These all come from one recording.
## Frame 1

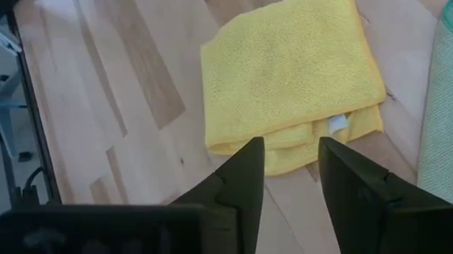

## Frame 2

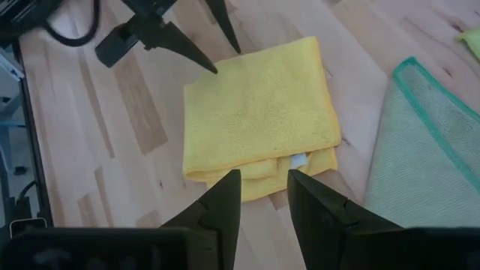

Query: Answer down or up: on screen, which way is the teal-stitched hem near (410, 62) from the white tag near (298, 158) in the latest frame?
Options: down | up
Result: up
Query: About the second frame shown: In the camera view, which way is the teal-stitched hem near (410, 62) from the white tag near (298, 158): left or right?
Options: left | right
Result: right
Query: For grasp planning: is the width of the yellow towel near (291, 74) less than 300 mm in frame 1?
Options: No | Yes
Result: Yes
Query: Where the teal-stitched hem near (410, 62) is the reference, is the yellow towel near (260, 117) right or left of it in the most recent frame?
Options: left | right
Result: left
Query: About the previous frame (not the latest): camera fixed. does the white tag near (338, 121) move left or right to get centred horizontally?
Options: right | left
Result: left
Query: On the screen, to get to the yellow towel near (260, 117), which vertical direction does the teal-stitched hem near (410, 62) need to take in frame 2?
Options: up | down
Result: down
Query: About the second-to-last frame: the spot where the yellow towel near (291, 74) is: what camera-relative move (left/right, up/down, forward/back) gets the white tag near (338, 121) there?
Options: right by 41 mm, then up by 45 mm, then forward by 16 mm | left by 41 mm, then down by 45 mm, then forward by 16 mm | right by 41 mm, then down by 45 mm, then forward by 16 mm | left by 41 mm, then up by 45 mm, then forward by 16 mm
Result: left by 41 mm, then up by 45 mm, then forward by 16 mm
